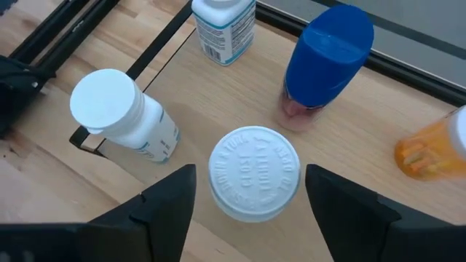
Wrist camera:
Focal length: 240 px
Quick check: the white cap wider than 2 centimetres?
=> yes
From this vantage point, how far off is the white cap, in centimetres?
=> 10.6 centimetres
